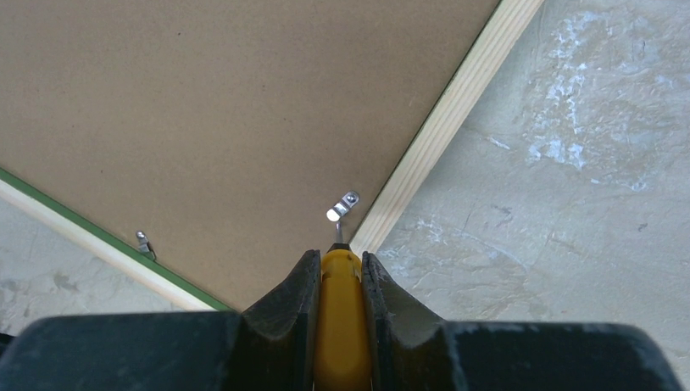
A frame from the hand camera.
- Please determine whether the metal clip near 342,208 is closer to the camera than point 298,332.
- nope
